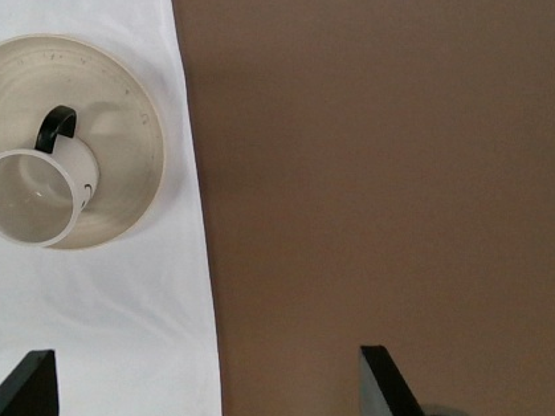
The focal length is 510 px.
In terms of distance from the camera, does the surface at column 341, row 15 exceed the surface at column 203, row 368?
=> No
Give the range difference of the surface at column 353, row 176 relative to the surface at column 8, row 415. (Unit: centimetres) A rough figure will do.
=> 43 cm
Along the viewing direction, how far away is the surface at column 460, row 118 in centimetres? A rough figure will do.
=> 53 cm
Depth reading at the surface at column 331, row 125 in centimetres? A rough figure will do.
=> 53 cm
